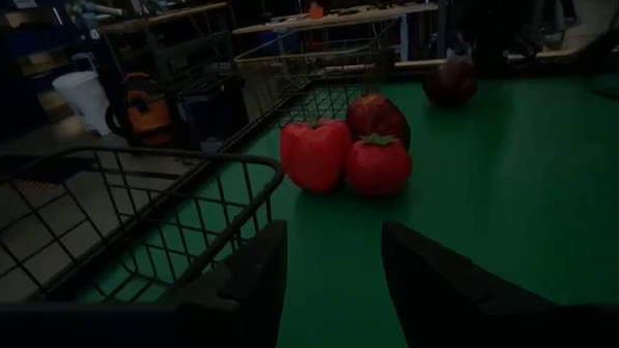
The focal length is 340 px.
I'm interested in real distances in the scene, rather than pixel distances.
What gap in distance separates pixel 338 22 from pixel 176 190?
259.8 centimetres

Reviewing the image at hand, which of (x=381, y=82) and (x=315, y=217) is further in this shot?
(x=381, y=82)

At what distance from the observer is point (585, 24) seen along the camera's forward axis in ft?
9.254

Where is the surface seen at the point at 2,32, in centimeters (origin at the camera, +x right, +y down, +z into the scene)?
(-327.2, -150.6, 354.6)

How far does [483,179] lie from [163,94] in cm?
304.3

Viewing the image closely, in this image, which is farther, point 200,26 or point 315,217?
point 200,26

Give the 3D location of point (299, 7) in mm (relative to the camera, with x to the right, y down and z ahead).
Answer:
(-106, -1786, 3604)

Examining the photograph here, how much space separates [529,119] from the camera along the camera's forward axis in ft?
1.497

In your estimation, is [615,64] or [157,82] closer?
[615,64]

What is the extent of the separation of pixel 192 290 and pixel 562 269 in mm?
277

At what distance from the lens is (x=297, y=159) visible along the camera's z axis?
0.349m

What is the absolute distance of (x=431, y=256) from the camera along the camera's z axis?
78 mm

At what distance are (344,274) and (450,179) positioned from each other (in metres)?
0.174

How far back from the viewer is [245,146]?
53.5 cm

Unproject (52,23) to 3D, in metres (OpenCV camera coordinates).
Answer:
(-2.922, -1.709, 3.768)

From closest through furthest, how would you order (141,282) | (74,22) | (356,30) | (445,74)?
(141,282) → (445,74) → (356,30) → (74,22)

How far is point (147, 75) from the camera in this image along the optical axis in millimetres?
3172

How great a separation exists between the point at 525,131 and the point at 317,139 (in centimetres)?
28.6

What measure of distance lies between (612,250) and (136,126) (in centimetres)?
343.8

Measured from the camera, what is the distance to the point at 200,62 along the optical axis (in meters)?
3.632

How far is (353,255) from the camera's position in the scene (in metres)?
0.288

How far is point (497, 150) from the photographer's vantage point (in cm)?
40.0

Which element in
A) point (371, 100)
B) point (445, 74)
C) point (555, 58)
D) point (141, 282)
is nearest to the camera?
point (141, 282)
